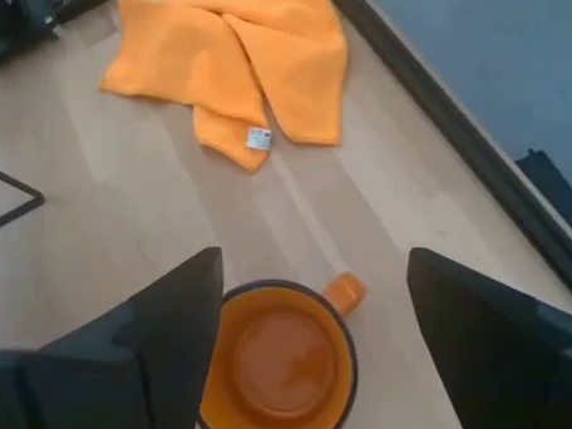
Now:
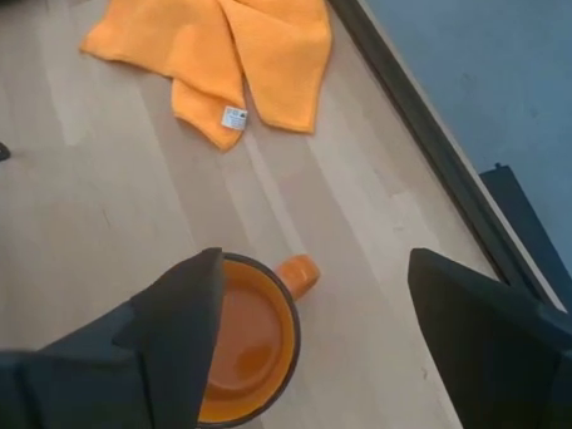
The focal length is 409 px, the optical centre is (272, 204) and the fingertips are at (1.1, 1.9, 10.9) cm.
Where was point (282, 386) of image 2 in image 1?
[344, 413]
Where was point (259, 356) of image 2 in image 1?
[314, 380]
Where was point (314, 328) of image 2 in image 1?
[366, 345]
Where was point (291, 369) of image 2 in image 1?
[352, 394]
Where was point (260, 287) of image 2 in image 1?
[306, 310]
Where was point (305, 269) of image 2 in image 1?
[351, 287]
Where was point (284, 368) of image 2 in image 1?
[344, 392]
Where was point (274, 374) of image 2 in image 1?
[333, 400]
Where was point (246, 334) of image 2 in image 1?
[297, 357]
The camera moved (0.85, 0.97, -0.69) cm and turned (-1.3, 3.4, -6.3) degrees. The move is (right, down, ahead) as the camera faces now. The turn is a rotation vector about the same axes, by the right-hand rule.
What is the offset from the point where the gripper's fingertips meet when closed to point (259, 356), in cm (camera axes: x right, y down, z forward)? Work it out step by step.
Match in image 1: (314, 380)
Lens distortion: small
Without the rotation = (314, 380) rotated by (1.3, -3.4, 6.3) degrees = (271, 371)
Parallax in y = 371 − 356 = 15 px
Pixels from centre = 371 − 204 = 167 px
Depth = (focal length × move down − pixels from centre × move ahead) ÷ parallax = (409 × 0.97 − 167 × (-0.69)) ÷ 15 = (396.73 − (-115.23)) ÷ 15 = 511.96 ÷ 15 = 34.1 cm
Right of the camera = (x − centre x) × depth ÷ focal length = (259 − 272) × 34.1 ÷ 409 = -1.1 cm
Down from the camera = (y − centre y) × depth ÷ focal length = (356 − 204) × 34.1 ÷ 409 = 12.7 cm
Offset = (right, down, depth) − fingertips = (-1.1, 12.7, 34.1) − (1.1, 1.9, 10.9) = (-2.2, 10.8, 23.2) cm
Between the fingers? no
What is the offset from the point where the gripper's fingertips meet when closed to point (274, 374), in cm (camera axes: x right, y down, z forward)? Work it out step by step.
Match in image 1: (333, 400)
Lens distortion: small
Without the rotation = (333, 400) rotated by (1.3, -3.4, 6.3) degrees = (287, 392)
Parallax in y = 392 − 374 = 18 px
Pixels from centre = 392 − 204 = 188 px
Depth = (focal length × move down − pixels from centre × move ahead) ÷ parallax = (409 × 0.97 − 188 × (-0.69)) ÷ 18 = (396.73 − (-129.72)) ÷ 18 = 526.45 ÷ 18 = 29.2 cm
Right of the camera = (x − centre x) × depth ÷ focal length = (274 − 272) × 29.2 ÷ 409 = 0.1 cm
Down from the camera = (y − centre y) × depth ÷ focal length = (374 − 204) × 29.2 ÷ 409 = 12.1 cm
Offset = (right, down, depth) − fingertips = (0.1, 12.1, 29.2) − (1.1, 1.9, 10.9) = (-1.0, 10.2, 18.3) cm
Between the fingers? no
